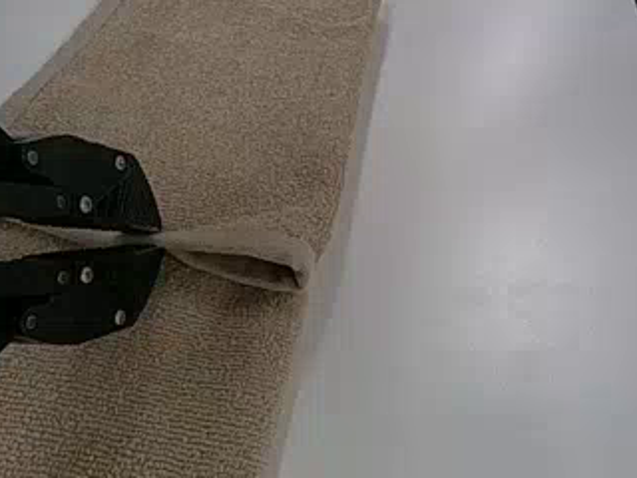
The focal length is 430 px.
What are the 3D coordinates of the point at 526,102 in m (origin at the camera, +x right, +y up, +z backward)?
(0.168, 0.110, -0.352)

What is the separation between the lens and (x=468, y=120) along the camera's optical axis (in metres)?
0.319

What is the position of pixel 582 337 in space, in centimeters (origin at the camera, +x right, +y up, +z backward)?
(14.8, -5.5, -24.6)

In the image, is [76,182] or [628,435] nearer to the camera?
[76,182]

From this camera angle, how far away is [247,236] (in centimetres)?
22.2

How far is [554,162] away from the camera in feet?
1.055

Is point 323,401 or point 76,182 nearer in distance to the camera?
point 76,182

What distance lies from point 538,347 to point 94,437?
21.9 centimetres

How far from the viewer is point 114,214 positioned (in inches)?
6.35

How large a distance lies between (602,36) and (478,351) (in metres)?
0.409

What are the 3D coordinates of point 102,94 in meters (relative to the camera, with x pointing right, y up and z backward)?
(-0.131, 0.088, -0.257)

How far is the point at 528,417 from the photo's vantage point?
8.34 inches

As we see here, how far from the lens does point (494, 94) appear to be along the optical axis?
34.5cm

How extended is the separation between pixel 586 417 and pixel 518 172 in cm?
16.0

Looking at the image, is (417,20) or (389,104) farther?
(417,20)

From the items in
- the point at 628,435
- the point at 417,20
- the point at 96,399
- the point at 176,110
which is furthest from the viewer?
the point at 417,20

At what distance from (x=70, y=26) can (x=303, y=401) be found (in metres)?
0.265

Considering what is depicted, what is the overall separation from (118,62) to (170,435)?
0.743 feet

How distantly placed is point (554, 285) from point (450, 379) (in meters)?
0.099

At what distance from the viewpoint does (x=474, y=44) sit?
14.82 inches

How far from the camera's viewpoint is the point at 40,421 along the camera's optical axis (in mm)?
170

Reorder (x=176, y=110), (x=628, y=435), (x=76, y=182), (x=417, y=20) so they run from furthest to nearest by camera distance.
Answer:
(x=417, y=20), (x=176, y=110), (x=628, y=435), (x=76, y=182)

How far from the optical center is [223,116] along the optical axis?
275mm
